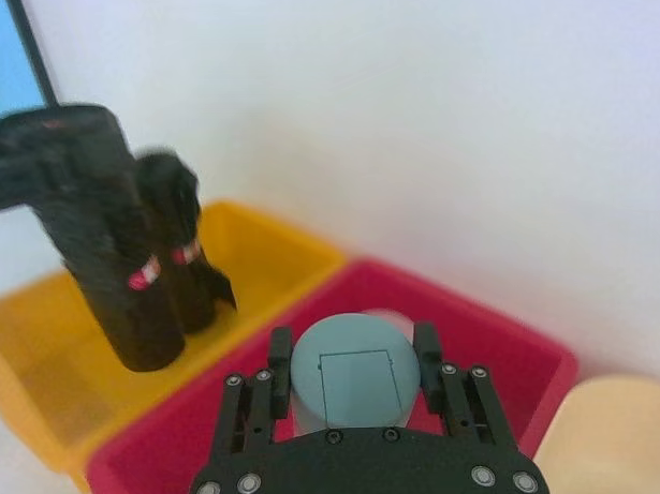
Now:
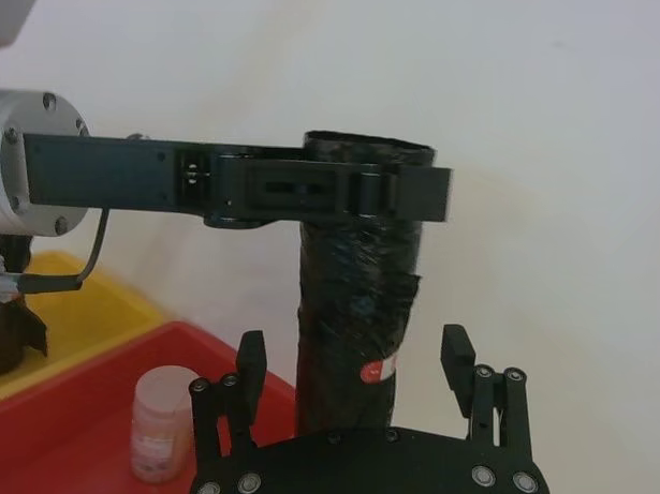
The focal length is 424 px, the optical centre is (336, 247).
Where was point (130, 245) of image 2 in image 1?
[294, 181]
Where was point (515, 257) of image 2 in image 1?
out of view
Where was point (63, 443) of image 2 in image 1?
hidden
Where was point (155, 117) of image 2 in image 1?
[296, 13]
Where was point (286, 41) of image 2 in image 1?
out of view
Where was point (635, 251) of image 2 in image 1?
out of view
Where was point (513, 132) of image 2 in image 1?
out of view
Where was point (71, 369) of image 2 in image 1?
[266, 324]
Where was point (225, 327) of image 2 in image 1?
[421, 259]
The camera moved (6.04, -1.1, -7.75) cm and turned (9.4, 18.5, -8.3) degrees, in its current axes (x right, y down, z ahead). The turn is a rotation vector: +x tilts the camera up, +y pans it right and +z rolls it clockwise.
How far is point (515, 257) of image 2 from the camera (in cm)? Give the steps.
Match in image 1: out of view, so can't triangulate
Depth ~ 27.7 cm
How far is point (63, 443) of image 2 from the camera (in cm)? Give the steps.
Match in image 1: hidden, so can't triangulate
Depth ~ 33.5 cm
